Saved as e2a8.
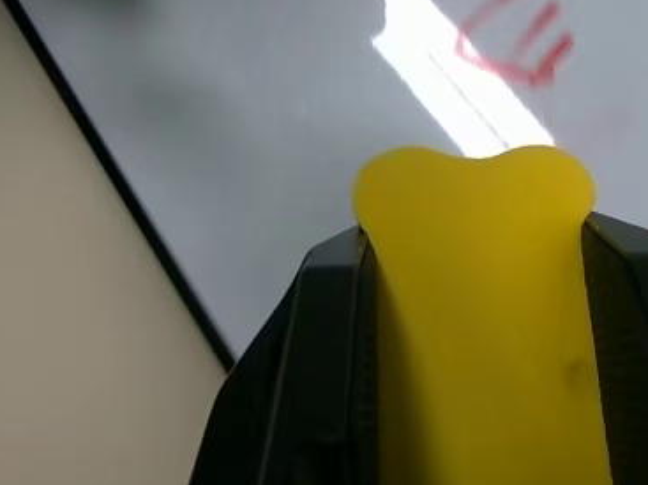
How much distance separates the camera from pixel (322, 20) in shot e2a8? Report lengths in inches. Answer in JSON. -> {"answer_in": 7.6}
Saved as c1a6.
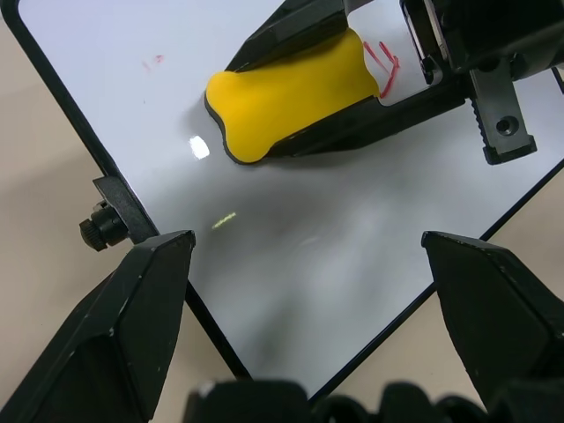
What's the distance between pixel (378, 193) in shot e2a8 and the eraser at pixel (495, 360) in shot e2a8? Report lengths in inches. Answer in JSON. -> {"answer_in": 1.1}
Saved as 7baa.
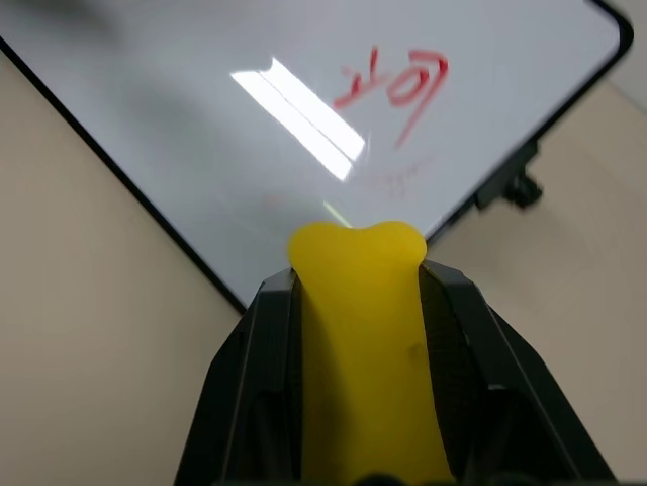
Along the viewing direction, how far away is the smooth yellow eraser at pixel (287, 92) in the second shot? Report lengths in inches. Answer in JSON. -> {"answer_in": 5.1}
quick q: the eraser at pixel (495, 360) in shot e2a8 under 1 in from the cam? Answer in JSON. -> {"answer": false}
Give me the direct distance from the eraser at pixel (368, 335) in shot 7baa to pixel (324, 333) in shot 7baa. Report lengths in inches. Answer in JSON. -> {"answer_in": 0.4}
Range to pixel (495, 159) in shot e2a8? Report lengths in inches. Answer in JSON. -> {"answer_in": 3.8}
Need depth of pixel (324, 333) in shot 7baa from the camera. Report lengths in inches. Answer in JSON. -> {"answer_in": 3.5}
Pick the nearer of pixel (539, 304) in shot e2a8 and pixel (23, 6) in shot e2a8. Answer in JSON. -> {"answer": "pixel (539, 304) in shot e2a8"}
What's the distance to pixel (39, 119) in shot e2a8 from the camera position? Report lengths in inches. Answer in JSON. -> {"answer_in": 8.3}
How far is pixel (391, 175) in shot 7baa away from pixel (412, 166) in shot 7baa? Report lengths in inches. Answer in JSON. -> {"answer_in": 0.4}
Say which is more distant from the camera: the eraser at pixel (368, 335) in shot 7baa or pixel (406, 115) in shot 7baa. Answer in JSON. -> {"answer": "pixel (406, 115) in shot 7baa"}
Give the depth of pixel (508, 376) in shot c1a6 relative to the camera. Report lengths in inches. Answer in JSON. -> {"answer_in": 2.7}
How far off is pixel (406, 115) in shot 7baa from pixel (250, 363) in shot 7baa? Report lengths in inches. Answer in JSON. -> {"answer_in": 5.6}
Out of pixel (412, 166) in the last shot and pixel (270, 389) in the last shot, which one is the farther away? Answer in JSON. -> {"answer": "pixel (412, 166) in the last shot"}
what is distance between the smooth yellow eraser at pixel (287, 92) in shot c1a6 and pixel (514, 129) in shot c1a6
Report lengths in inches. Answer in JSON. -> {"answer_in": 3.2}
